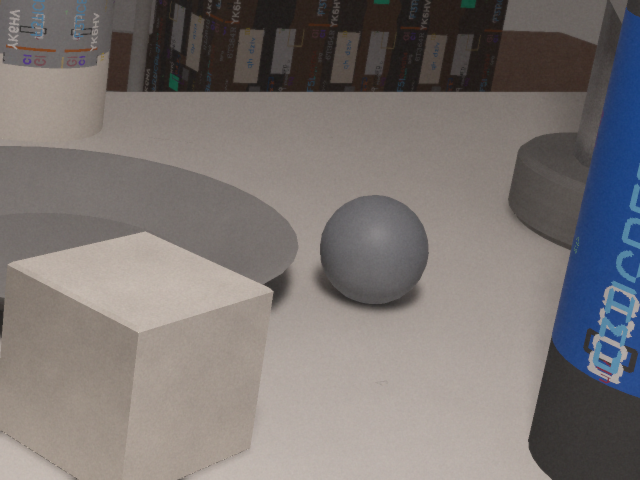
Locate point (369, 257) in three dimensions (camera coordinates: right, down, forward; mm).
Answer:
(20, 7, 524)

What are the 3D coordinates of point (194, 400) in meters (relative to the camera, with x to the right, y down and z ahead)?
(-0.037, 0.047, 0.386)

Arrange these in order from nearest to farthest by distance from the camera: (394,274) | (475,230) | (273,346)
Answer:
(273,346), (394,274), (475,230)

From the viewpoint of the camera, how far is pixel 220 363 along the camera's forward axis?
1.279ft

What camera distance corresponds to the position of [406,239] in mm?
528

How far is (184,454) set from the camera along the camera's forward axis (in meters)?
0.391

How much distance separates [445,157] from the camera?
789 millimetres

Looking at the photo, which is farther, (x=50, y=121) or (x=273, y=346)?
(x=50, y=121)

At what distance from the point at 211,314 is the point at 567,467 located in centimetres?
13.0

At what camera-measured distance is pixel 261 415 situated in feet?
1.447

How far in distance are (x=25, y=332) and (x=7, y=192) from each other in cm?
20.9

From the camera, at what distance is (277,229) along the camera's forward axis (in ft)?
1.830

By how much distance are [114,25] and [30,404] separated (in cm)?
202.0

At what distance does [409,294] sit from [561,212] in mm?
124

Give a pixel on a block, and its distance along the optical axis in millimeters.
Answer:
(131, 359), 360 millimeters

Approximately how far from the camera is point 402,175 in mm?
739

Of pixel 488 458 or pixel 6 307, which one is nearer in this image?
pixel 6 307

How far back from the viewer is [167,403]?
1.235 feet
